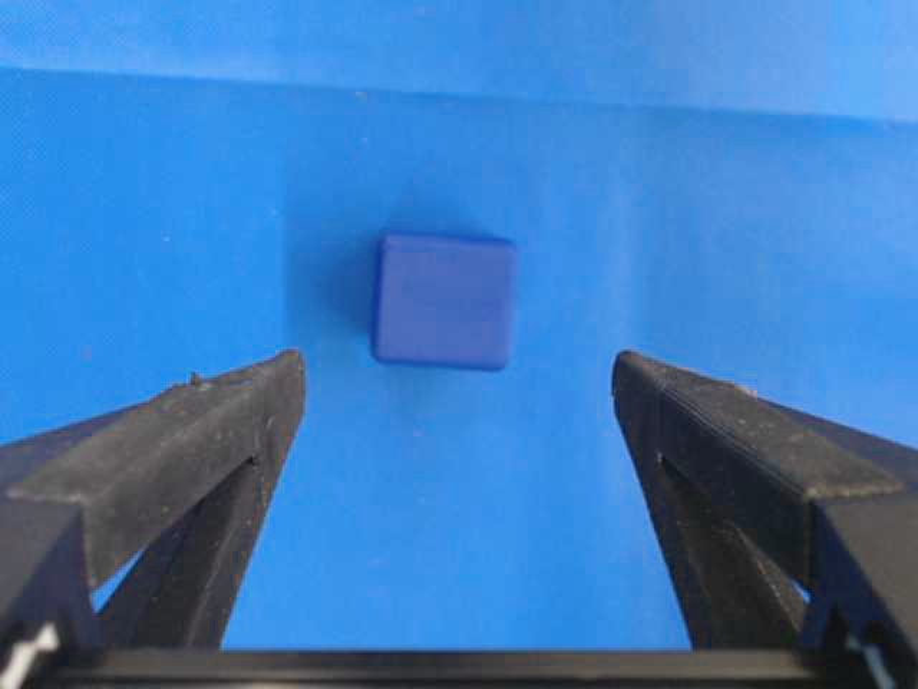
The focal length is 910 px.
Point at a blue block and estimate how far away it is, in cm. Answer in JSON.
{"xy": [443, 302], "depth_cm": 26.3}
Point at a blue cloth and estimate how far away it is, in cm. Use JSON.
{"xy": [717, 174], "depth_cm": 30.4}
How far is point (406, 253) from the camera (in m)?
0.261
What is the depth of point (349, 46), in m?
0.289
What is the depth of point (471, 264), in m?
0.262
